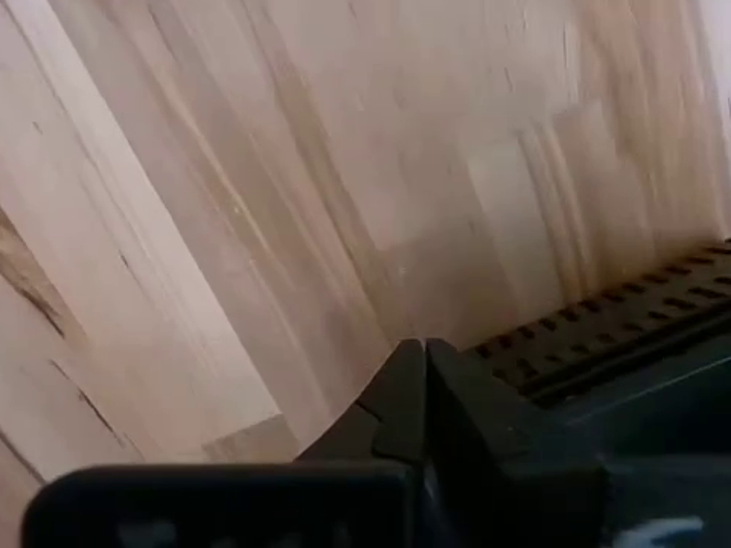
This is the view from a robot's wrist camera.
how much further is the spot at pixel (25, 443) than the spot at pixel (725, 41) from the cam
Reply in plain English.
Subtracting the depth of the spot at pixel (725, 41) from that of the spot at pixel (25, 443) gives 0.031 meters.
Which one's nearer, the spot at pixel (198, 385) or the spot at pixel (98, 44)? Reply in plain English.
Looking at the spot at pixel (198, 385) and the spot at pixel (98, 44), what sits nearer the lens is the spot at pixel (98, 44).
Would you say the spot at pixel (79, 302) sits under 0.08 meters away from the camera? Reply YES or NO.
NO
